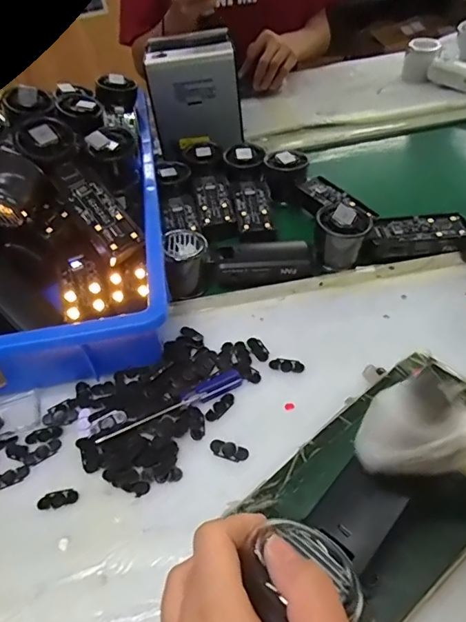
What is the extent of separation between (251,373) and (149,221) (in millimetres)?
185

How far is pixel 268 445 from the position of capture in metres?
0.350

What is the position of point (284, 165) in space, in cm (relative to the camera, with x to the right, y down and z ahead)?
(6.4, -18.2, 58.4)

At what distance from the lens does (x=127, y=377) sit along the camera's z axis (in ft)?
1.369

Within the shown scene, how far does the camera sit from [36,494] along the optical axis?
34.6 centimetres

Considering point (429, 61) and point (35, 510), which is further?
point (429, 61)

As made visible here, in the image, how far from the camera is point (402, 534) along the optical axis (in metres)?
0.278

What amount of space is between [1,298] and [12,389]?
0.295ft

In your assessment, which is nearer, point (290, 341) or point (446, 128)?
point (290, 341)

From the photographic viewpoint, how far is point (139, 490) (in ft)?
1.108

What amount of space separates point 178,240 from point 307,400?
0.748 ft

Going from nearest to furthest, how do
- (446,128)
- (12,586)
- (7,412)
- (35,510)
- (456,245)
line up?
(12,586) → (35,510) → (7,412) → (456,245) → (446,128)

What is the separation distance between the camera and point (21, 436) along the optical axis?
0.384m

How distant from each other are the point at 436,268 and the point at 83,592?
40.8 centimetres

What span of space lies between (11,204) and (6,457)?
0.228 m

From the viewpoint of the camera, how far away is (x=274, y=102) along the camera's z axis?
2.670ft

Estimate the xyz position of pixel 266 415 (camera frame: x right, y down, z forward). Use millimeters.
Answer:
(27, 83, 372)

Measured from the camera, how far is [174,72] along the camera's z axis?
25.27 inches

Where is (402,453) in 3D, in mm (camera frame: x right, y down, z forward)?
(87, 73, 240)

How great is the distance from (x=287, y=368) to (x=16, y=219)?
0.292 m

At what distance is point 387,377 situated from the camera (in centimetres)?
35.9

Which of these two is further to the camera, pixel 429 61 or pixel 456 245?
pixel 429 61

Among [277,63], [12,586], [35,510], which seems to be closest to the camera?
[12,586]
